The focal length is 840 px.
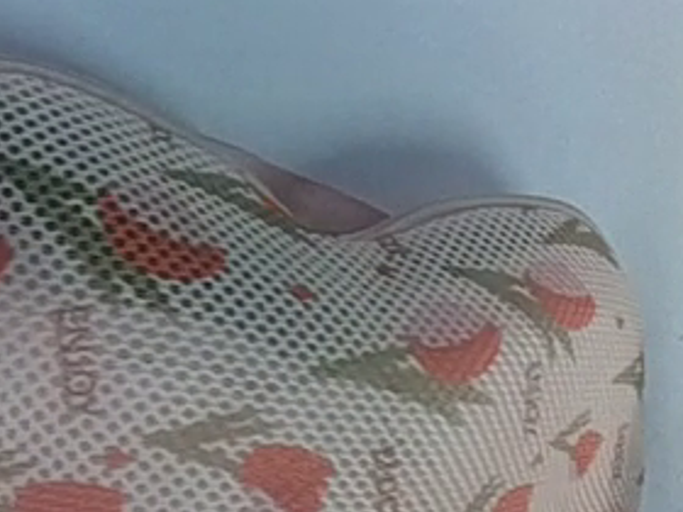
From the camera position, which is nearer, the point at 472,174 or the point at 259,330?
the point at 259,330

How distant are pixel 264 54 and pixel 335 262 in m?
0.08

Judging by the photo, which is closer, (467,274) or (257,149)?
(467,274)

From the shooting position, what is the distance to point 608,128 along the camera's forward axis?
0.34m

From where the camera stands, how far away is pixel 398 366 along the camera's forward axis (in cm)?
18.9

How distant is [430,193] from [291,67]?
0.07m

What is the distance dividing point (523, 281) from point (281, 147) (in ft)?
0.27

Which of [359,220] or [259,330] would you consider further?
[359,220]

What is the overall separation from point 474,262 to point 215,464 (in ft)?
0.30

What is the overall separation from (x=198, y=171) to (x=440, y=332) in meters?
0.07

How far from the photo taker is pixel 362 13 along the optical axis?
0.26 m

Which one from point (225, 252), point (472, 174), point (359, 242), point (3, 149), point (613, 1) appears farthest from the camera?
point (613, 1)

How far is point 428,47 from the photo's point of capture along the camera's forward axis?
280 mm

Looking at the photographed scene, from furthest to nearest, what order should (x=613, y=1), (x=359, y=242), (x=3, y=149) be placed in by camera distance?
(x=613, y=1) > (x=359, y=242) > (x=3, y=149)

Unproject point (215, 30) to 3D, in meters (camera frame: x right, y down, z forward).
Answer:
(-0.036, -0.065, 0.232)

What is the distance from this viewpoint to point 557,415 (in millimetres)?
231

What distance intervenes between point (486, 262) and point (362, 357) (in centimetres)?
5.4

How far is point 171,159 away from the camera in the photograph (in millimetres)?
182

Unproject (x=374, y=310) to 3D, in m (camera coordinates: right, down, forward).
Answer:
(0.008, 0.013, 0.192)

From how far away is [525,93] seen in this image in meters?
0.31

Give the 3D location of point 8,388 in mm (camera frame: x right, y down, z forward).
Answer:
(-62, 26, 149)

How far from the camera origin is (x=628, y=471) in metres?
0.28

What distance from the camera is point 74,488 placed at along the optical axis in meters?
0.16
